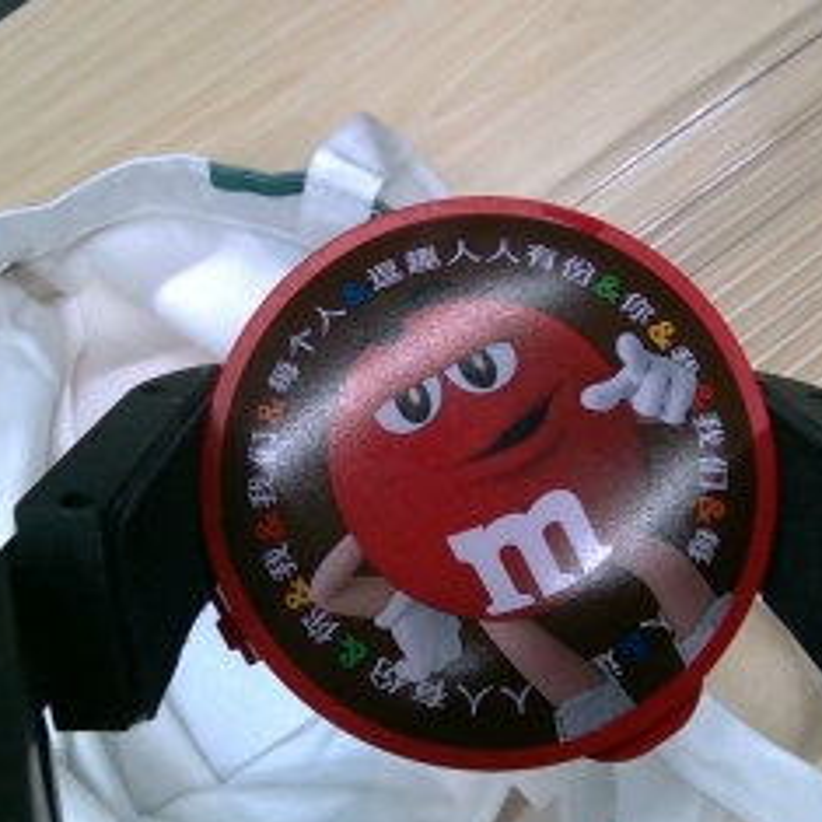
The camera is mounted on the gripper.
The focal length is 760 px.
<question>Quick one: is the round red-lidded candy tin under 0.03 m wide?
(A) No (B) Yes</question>
<answer>A</answer>
<question>Of the two, the round red-lidded candy tin and the white cloth bag, which is closest to the camera?
(A) the round red-lidded candy tin (B) the white cloth bag</question>
<answer>A</answer>
<question>How far is the round red-lidded candy tin seen at (491, 463) to the white cloth bag seen at (113, 281)?
(A) 0.252 m (B) 0.358 m</question>
<answer>A</answer>
